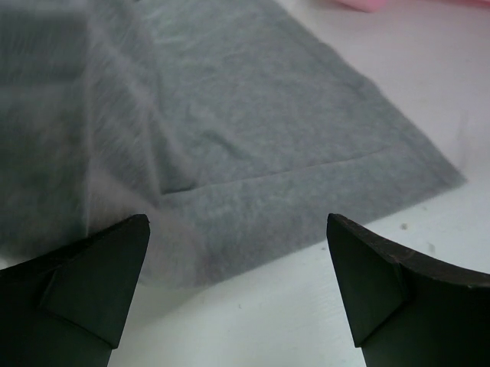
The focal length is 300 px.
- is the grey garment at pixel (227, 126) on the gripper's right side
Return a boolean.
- false
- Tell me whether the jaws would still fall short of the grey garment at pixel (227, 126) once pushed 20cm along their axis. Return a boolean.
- false
